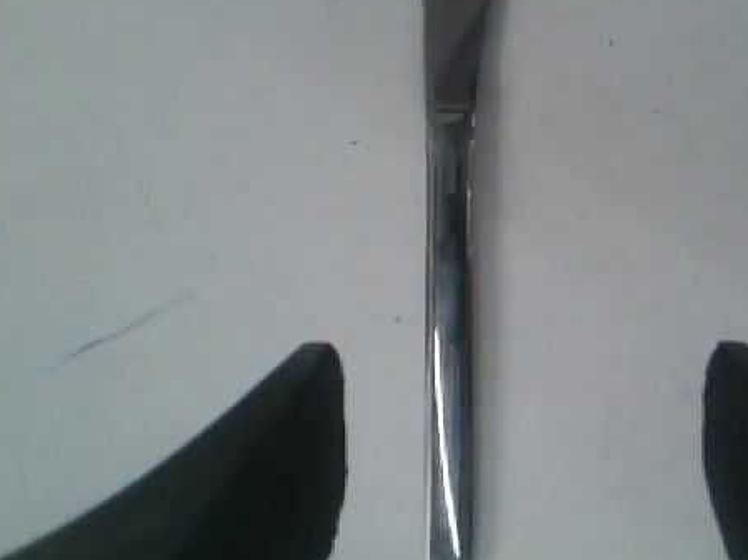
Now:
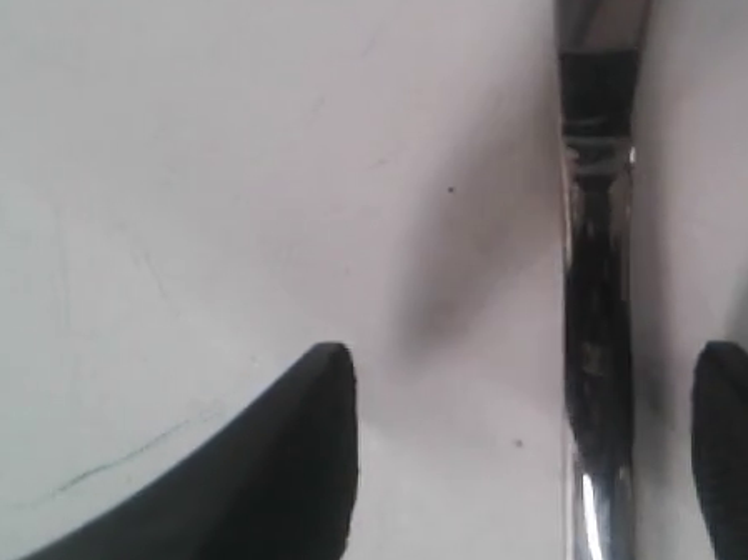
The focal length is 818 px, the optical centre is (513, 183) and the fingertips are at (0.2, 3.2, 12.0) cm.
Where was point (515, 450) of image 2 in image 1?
[394, 324]
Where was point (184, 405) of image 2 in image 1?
[166, 291]
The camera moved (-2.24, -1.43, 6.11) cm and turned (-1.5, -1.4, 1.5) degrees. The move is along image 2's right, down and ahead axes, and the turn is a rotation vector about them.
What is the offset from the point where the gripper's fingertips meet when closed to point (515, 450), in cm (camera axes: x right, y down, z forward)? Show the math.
Match in image 1: (394, 324)
Lens distortion: small
Without the rotation = (394, 324) rotated by (1.5, 1.4, -1.5) degrees = (418, 304)
Disparity in y = 304 - 450 = -146 px
Pixels from centre = 304 - 183 = 121 px
Depth = (focal length * move down - pixels from centre * move ahead) / disparity = (818 * (-1.43) - 121 * 6.11) / (-146) = (-1169.74 - 739.31) / (-146) = -1909.05 / (-146) = 13.1 cm
Right of the camera = (x - centre x) * depth / focal length = (515 - 513) * 13.1 / 818 = 0.0 cm
Down from the camera = (y - centre y) * depth / focal length = (450 - 183) * 13.1 / 818 = 4.3 cm
Offset = (right, down, depth) - fingertips = (0.0, 4.3, 13.1) - (0.2, 3.2, 12.0) = (-0.2, 1.1, 1.1) cm
If I closed now, would that point be between the fingertips? maybe
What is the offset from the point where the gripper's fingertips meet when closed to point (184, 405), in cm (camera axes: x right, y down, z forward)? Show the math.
Match in image 1: (166, 291)
Lens distortion: small
Without the rotation = (166, 291) rotated by (1.5, 1.4, -1.5) degrees = (193, 277)
Disparity in y = 277 - 405 = -128 px
Pixels from centre = 277 - 183 = 94 px
Depth = (focal length * move down - pixels from centre * move ahead) / disparity = (818 * (-1.43) - 94 * 6.11) / (-128) = (-1169.74 - 574.34) / (-128) = -1744.08 / (-128) = 13.6 cm
Right of the camera = (x - centre x) * depth / focal length = (184 - 513) * 13.6 / 818 = -5.5 cm
Down from the camera = (y - centre y) * depth / focal length = (405 - 183) * 13.6 / 818 = 3.7 cm
Offset = (right, down, depth) - fingertips = (-5.5, 3.7, 13.6) - (0.2, 3.2, 12.0) = (-5.7, 0.5, 1.6) cm
If I closed now, would that point be between the fingertips? no
